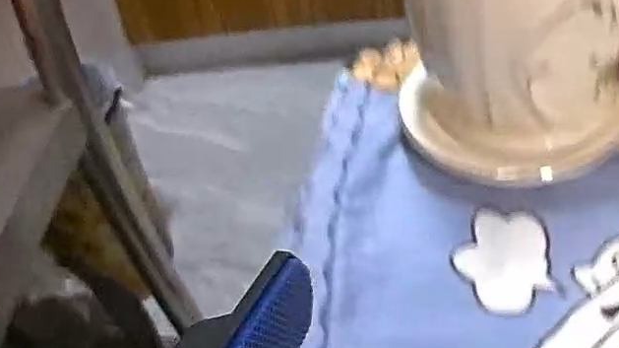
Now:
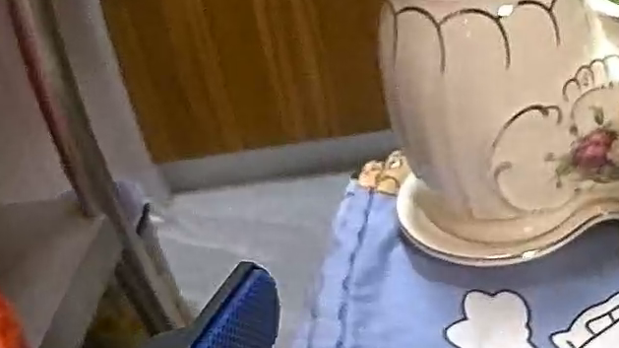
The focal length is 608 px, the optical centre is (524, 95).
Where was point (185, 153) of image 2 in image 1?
[162, 34]
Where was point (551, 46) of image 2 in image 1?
out of view
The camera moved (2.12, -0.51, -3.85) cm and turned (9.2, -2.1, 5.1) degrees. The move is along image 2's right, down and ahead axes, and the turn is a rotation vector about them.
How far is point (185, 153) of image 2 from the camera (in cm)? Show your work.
In image 1: (162, 34)
Lens distortion: too large to triangulate
Estimated depth ≈ 116.7 cm
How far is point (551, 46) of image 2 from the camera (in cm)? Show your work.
In image 1: out of view, so can't triangulate
Estimated depth ≈ 22.9 cm
